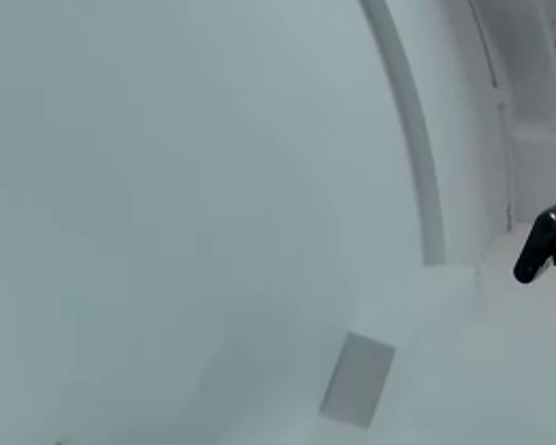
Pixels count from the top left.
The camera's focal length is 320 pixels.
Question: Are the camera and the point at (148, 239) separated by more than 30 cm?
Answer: yes

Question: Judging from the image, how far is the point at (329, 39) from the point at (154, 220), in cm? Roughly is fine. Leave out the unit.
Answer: 68

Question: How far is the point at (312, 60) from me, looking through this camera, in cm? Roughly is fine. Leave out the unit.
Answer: 81

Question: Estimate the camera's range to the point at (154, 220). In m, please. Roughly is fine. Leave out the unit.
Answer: 0.52

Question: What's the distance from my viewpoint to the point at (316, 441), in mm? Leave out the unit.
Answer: 696

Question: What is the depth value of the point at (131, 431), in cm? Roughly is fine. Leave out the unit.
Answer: 45

